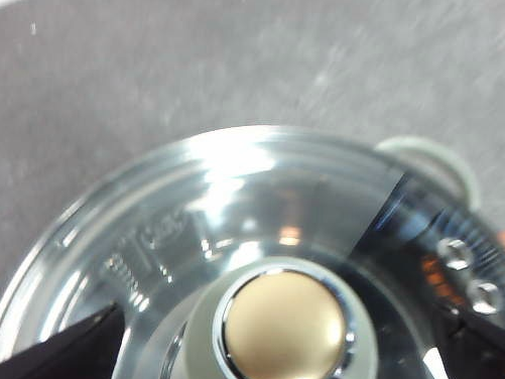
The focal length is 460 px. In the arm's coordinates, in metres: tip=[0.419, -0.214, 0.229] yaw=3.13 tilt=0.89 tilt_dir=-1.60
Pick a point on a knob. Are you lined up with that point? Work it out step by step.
Knob: pixel (285, 359)
Spot straight below the gripper: (277, 333)
Gap right in the picture ≈ 0.002 m
Gap up in the picture ≈ -0.008 m
Picture right, in the arm's axes = (cos(yaw), sin(yaw)) = (cos(3.13), sin(3.13)) = (-1.000, 0.012)
Picture up, in the arm's axes = (-sin(yaw), cos(yaw)) = (-0.012, -1.000)
Move = gap right × picture right + gap up × picture up = 0.002 × (-1.000, 0.012) + (-0.008) × (-0.012, -1.000) = (-0.002, 0.008) m
Goal = tip + move = (0.419, -0.214) + (-0.002, 0.008) = (0.417, -0.206) m
Length of the move = √((-0.002)² + 0.008²) = 0.008 m
Lined up (within 0.02 m)? 0.008 < 0.02, so yes
